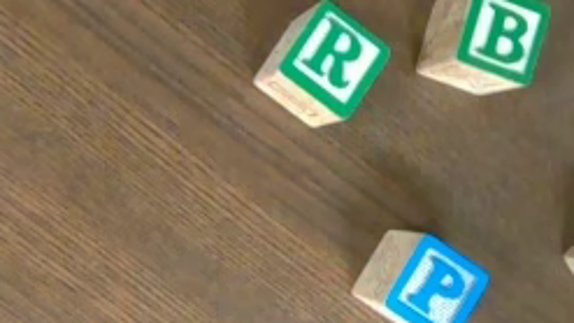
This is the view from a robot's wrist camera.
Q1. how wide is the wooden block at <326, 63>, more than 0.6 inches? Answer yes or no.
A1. Yes.

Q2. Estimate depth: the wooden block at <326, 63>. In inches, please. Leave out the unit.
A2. 10

